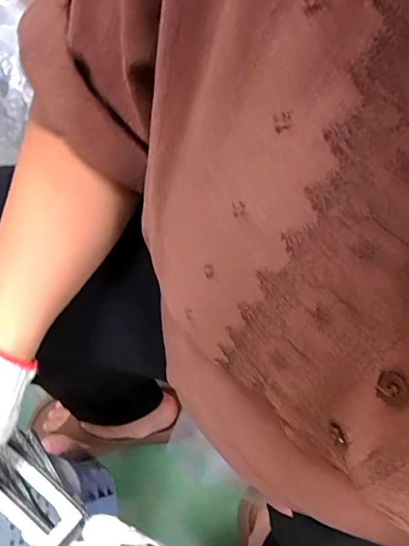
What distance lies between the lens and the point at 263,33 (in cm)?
16.9

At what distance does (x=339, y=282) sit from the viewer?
0.171 metres

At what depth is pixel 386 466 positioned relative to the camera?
17.2cm

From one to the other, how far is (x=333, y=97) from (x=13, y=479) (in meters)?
0.400

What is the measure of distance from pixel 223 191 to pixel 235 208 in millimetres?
10

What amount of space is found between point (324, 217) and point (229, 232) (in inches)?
1.59

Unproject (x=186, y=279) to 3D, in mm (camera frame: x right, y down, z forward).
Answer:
(-9, 7, 227)

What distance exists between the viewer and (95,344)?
402mm

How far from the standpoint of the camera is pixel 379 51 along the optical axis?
0.497 ft

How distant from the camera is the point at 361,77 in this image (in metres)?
0.156

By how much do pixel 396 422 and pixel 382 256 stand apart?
6.4 cm

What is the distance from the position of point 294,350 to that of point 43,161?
214mm

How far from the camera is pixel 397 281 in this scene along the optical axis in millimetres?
161

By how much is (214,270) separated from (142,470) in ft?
1.882

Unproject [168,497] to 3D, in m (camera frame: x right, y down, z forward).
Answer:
(-0.056, 0.359, 0.641)

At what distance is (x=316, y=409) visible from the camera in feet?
0.625

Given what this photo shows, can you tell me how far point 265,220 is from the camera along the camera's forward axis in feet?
0.590

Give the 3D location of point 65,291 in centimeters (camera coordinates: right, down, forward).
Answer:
(-10.1, 1.8, 32.0)
